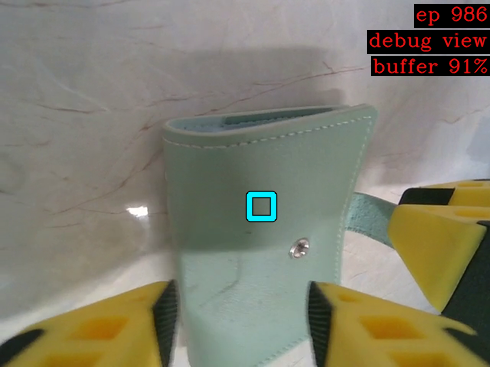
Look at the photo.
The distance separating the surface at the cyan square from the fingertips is 29 mm.
